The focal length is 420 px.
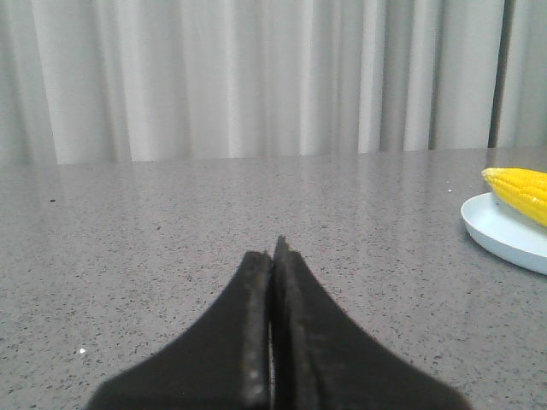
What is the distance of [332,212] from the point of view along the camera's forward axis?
0.48 meters

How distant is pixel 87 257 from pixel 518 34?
76.0 centimetres

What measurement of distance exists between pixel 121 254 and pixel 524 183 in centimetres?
39.3

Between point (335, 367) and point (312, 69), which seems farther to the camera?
point (312, 69)

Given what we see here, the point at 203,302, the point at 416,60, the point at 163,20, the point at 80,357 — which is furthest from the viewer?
the point at 416,60

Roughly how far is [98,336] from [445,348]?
218 millimetres

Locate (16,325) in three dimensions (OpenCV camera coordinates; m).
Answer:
(-0.175, 0.095, 0.287)

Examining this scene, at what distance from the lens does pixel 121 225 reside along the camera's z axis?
456mm

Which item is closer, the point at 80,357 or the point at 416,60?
the point at 80,357

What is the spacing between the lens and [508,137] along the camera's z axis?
787 mm

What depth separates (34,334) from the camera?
278mm

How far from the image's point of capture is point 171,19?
26.82 inches

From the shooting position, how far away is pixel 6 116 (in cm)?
71.2

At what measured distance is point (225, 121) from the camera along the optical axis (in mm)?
741

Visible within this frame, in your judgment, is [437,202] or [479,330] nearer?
[479,330]

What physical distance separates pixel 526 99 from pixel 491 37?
0.449ft

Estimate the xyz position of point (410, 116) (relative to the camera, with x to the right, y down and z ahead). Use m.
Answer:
(0.248, -0.127, 0.766)

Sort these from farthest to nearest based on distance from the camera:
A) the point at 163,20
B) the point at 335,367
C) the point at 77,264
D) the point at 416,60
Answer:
the point at 416,60
the point at 163,20
the point at 77,264
the point at 335,367

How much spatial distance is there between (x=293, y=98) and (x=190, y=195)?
0.29 meters

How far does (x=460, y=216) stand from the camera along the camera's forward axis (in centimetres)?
45.4

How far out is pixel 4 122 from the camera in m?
0.71

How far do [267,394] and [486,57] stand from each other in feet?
2.67

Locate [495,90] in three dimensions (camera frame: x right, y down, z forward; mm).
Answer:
(400, -174, 766)
